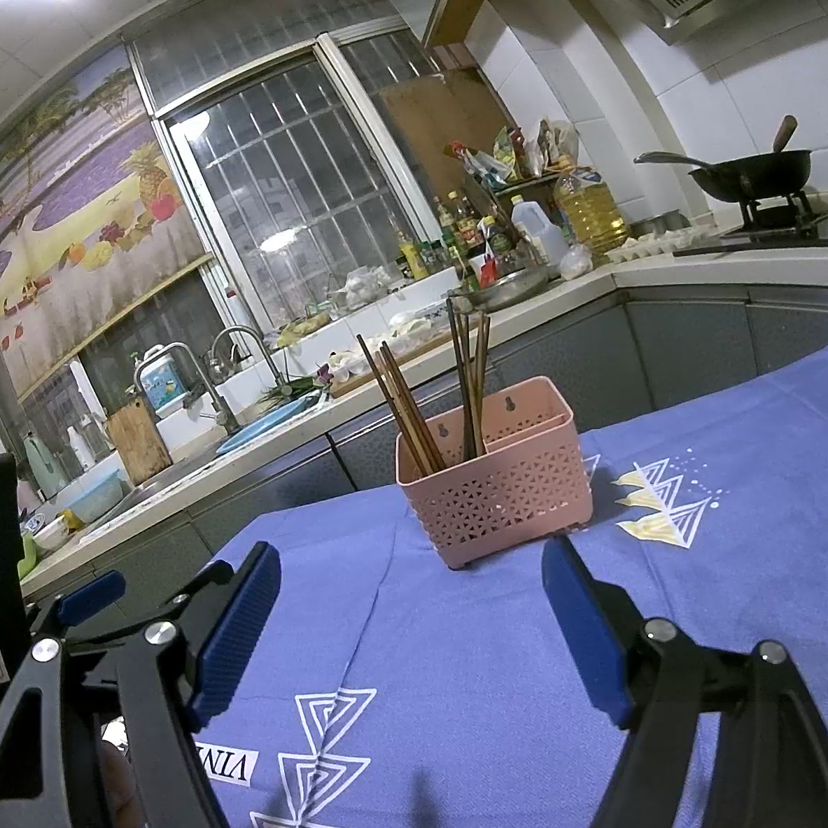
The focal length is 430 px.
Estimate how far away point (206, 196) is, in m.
1.288
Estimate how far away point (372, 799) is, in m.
0.211
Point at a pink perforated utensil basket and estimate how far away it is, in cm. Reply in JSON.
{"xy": [530, 489], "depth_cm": 36.8}
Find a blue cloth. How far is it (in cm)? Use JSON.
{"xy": [413, 710], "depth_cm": 27.2}
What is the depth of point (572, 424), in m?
0.345
